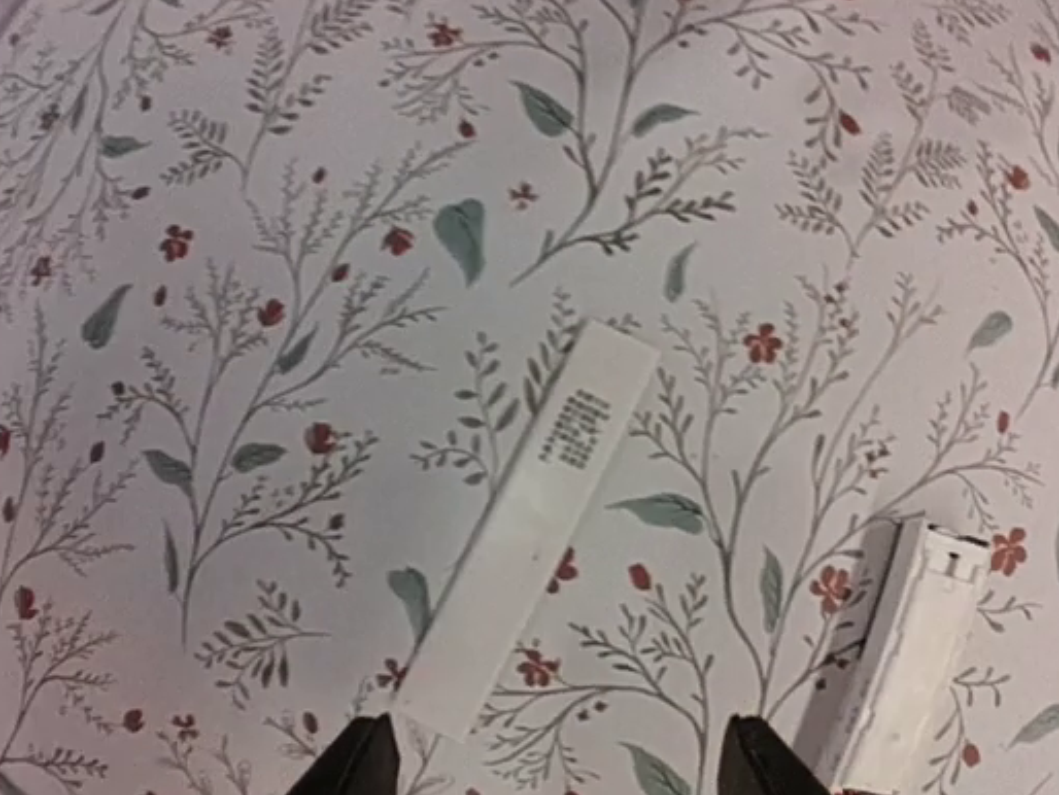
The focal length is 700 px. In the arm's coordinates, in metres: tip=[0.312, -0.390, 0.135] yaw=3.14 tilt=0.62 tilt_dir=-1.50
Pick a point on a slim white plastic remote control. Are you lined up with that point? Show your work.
Slim white plastic remote control: pixel (565, 454)
Spot straight below the gripper: (578, 625)
Offset right in the image ≈ -0.004 m
Offset up in the image ≈ 0.057 m
Image right, in the arm's axes = (cos(yaw), sin(yaw)) = (cos(3.14), sin(3.14)) = (-1.000, 0.002)
Image up, in the arm's axes = (-sin(yaw), cos(yaw)) = (-0.002, -1.000)
Move = offset right × image right + offset up × image up = -0.004 × (-1.000, 0.002) + 0.057 × (-0.002, -1.000) = (0.004, -0.057) m
Target = tip + move = (0.312, -0.390) + (0.004, -0.057) = (0.316, -0.447) m
Distance to move = √(0.004² + (-0.057)²) = 0.057 m
Lined up (within 0.02 m)? 0.057 ≥ 0.02, so no
